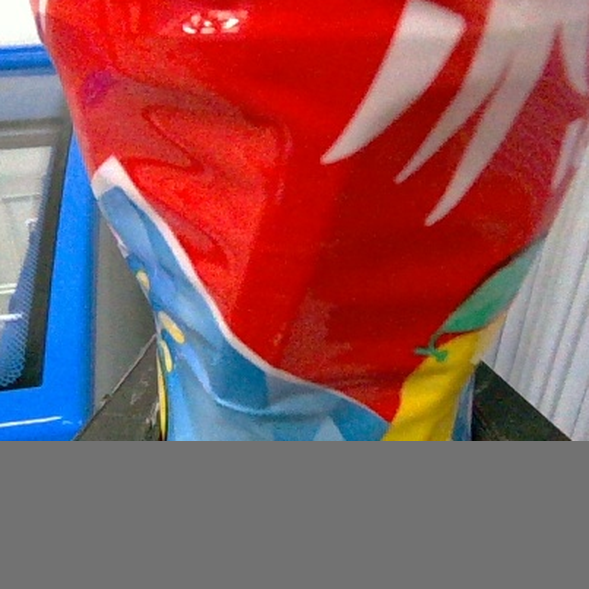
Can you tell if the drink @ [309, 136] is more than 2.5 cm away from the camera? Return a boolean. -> True
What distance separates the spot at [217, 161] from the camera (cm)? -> 5.6
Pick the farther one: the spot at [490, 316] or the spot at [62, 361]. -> spot at [62, 361]
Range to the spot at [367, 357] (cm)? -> 6.2
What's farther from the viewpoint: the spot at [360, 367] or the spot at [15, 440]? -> spot at [15, 440]
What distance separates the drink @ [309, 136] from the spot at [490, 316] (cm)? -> 3.0
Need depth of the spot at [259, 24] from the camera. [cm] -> 4.8
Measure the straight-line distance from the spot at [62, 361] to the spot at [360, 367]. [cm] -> 29.1
